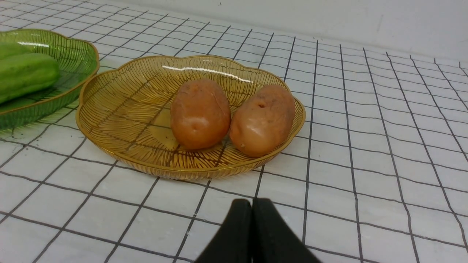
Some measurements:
Query: Using a camera-centered coordinate system with x right, y down, z forward, where is the potato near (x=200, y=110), in cm?
Result: (-4.0, -2.7, 32.9)
